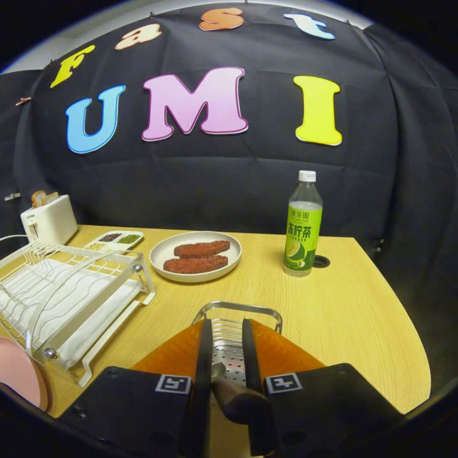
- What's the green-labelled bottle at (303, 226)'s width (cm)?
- 6.1 centimetres
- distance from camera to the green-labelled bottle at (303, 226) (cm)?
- 33.3 centimetres
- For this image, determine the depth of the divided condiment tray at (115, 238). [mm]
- 531 millimetres
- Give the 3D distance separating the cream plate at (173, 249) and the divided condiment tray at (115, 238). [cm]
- 20.1 centimetres
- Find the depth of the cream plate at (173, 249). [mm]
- 481 millimetres
